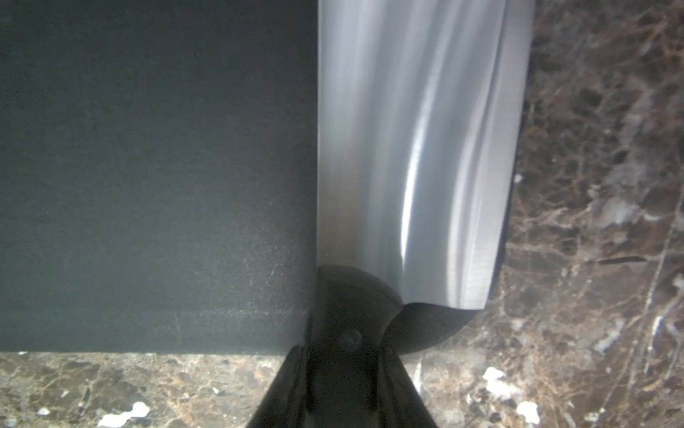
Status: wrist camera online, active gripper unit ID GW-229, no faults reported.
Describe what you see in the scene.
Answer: A wide-bladed knife with a dark handle points toward the top of the photo, with the gripper's dark fingers at its handle. A flat, dark grey panel is on the left, and a brown, marble-patterned surface shows on the right and along the bottom.
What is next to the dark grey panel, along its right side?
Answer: The knife's blade is next to the dark grey panel, along its right side.
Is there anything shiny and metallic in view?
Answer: Yes, there is a shiny metal blade in view.
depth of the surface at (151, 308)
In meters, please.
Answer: approx. 0.098 metres
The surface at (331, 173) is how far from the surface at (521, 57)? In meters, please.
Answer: approx. 0.073 metres
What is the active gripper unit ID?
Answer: GW-229
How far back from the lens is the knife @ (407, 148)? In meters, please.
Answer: approx. 0.085 metres
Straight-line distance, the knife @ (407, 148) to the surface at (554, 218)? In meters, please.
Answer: approx. 0.065 metres
